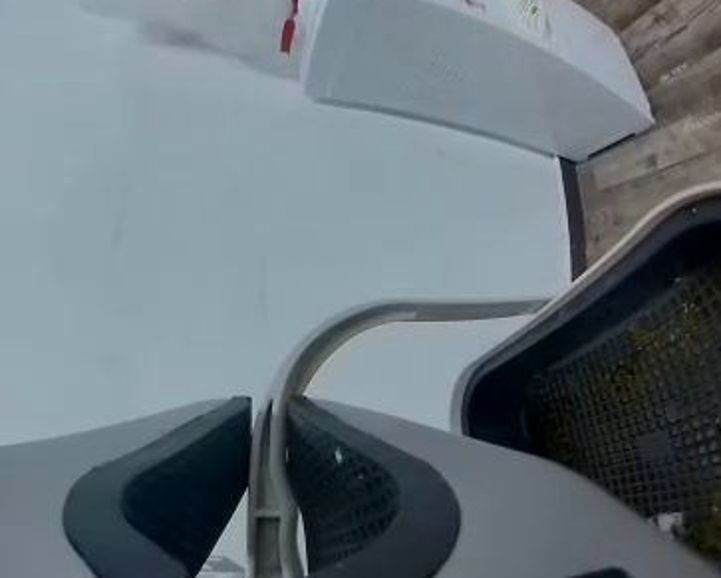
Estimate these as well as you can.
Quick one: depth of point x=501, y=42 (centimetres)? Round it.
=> ~40 cm
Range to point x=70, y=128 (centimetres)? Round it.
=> ~37 cm
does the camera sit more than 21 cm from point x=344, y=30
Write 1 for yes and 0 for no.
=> 1
